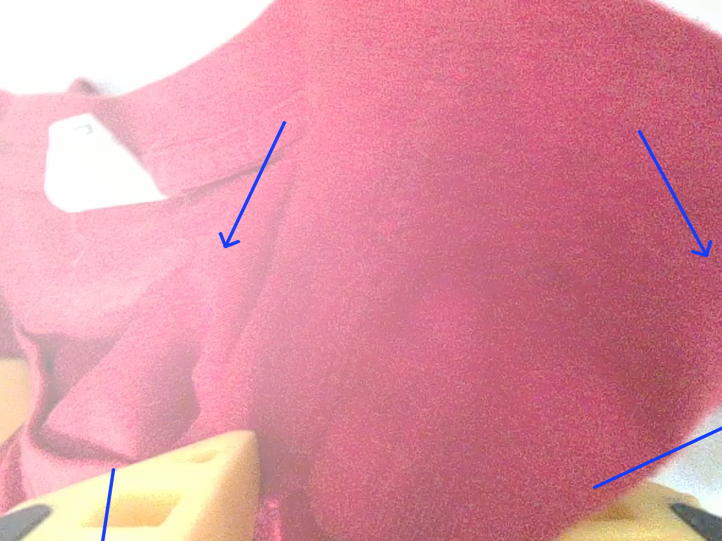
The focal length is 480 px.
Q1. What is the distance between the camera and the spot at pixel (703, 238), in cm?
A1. 6.9 centimeters

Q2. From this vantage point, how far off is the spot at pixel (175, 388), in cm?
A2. 11.3 centimeters

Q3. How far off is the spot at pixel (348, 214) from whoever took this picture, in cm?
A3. 9.0 centimeters

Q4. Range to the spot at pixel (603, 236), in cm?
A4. 7.4 centimeters

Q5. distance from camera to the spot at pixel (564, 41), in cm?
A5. 7.4 centimeters

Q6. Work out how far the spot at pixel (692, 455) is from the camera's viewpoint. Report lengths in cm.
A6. 8.1 centimeters

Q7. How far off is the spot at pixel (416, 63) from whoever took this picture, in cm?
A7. 8.5 centimeters

